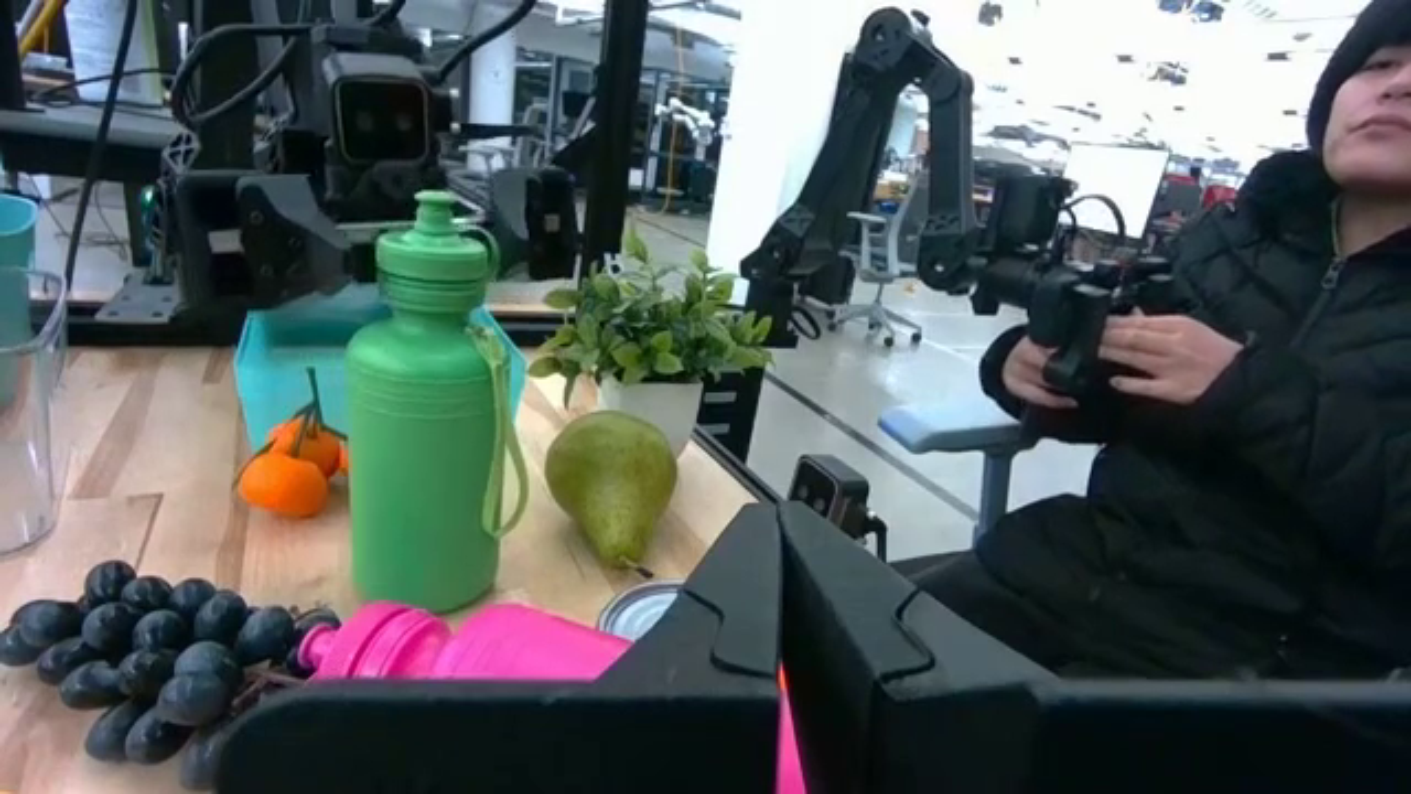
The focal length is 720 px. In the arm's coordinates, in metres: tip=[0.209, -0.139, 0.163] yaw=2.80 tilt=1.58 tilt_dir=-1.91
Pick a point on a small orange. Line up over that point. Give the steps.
Small orange: pixel (281, 468)
Where the gripper would land: below the picture
Gap right in the picture ≈ -0.229 m
Gap up in the picture ≈ 0.259 m
Picture right, in the arm's axes = (cos(yaw), sin(yaw)) = (cos(2.80), sin(2.80)) = (-0.942, 0.335)
Picture up, in the arm's axes = (-sin(yaw), cos(yaw)) = (-0.335, -0.942)
Move = gap right × picture right + gap up × picture up = -0.229 × (-0.942, 0.335) + 0.259 × (-0.335, -0.942) = (0.129, -0.321) m
Target = tip + move = (0.209, -0.139) + (0.129, -0.321) = (0.338, -0.460) m
Length of the move = √(0.129² + (-0.321)²) = 0.346 m
Lined up already (within 0.02 m)? 0.346 ≥ 0.02, so no
